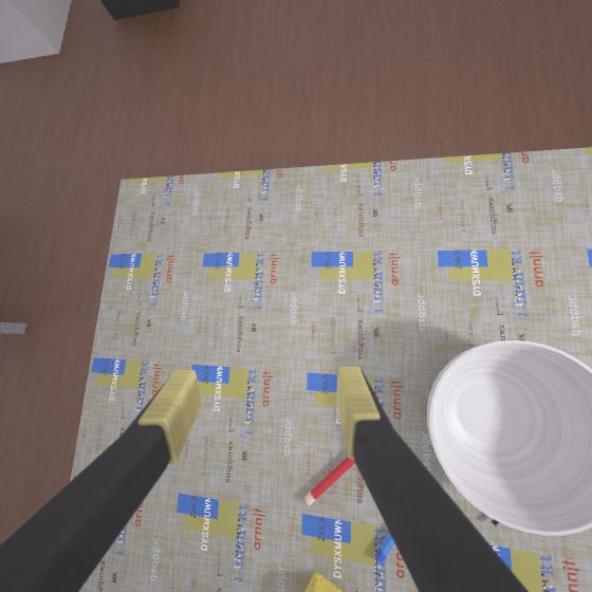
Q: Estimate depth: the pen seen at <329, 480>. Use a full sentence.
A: The camera depth at the pen seen at <329, 480> is 30.4 cm.
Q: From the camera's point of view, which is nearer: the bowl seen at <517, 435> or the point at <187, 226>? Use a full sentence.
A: The nearer to the camera, of the bowl seen at <517, 435> and the point at <187, 226>, is the bowl seen at <517, 435>.
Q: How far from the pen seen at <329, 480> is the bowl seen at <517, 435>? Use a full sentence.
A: The straight-line distance between the bowl seen at <517, 435> and the pen seen at <329, 480> is 22.9 cm.
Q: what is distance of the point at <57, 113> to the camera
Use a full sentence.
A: In camera coordinates, the point at <57, 113> has a depth of 147.4 cm.
